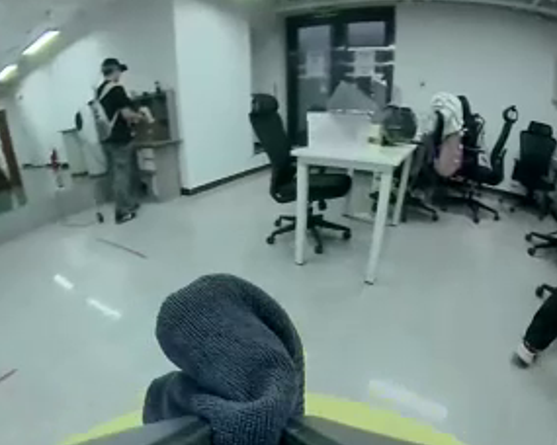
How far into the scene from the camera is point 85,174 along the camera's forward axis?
4.133 meters

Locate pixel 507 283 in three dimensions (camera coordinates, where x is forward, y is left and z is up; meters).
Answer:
(1.915, -1.697, -0.392)

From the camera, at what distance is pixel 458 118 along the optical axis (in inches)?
101.62

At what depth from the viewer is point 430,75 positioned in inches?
174.70

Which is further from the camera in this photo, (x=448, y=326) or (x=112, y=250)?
(x=112, y=250)

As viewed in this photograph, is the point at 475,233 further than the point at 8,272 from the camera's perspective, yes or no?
Yes

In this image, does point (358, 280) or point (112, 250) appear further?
point (112, 250)

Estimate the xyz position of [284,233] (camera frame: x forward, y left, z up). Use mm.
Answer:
(2626, -53, -92)

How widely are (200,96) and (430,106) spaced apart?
104.15 inches

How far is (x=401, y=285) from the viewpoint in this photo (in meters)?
1.875

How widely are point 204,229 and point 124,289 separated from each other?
1.072 metres

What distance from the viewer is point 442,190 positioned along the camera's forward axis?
3.663m

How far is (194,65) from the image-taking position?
3.495 m

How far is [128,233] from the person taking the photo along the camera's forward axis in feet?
8.616

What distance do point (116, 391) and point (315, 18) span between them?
6182mm

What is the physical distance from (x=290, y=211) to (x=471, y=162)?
2.145 metres

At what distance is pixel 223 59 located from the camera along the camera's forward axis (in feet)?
12.889

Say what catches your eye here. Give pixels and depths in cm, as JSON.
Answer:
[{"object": "dark blue knitted cloth", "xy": [237, 383], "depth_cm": 8.8}]
